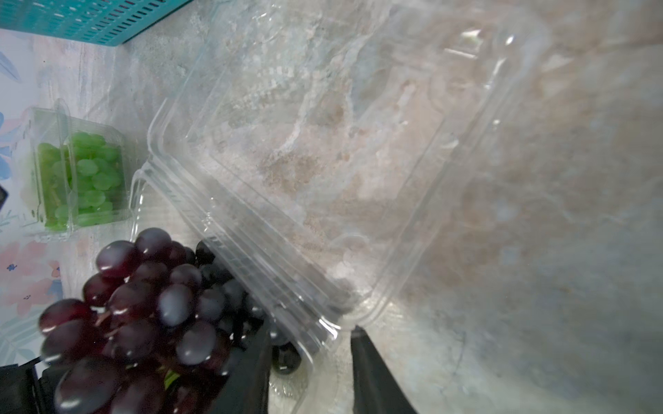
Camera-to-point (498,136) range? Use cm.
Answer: 12.0cm
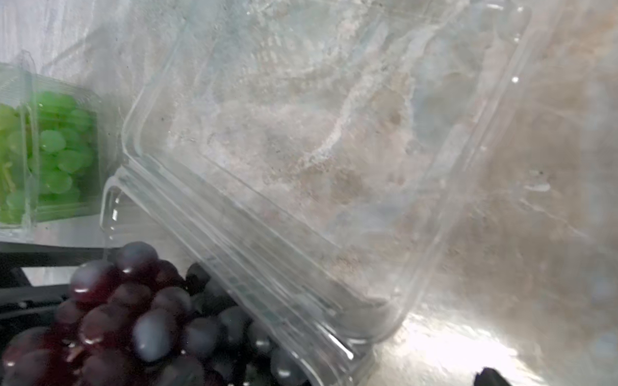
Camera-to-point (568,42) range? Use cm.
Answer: 12.9cm
